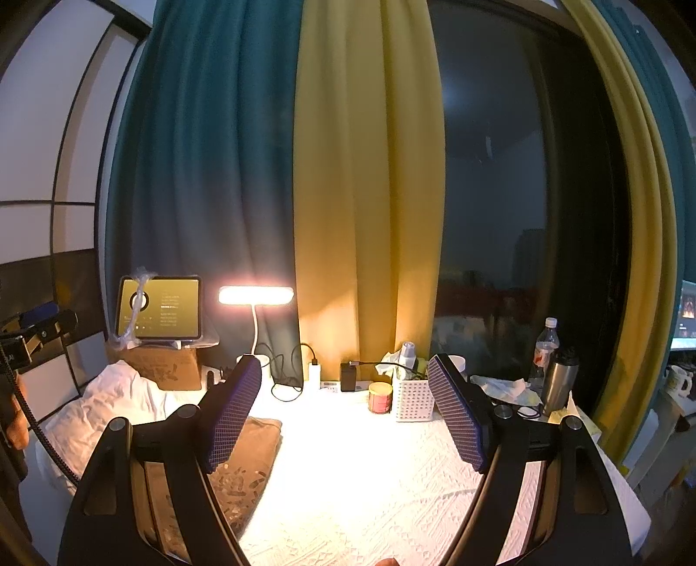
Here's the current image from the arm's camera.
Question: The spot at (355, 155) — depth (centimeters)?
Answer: 53.9

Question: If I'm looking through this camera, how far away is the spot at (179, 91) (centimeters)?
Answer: 48.4

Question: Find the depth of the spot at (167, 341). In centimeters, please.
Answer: 53.9

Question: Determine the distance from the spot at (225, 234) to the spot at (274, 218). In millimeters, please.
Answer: 128

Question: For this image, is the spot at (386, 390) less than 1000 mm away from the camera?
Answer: Yes.

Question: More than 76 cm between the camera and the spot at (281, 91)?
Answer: No.

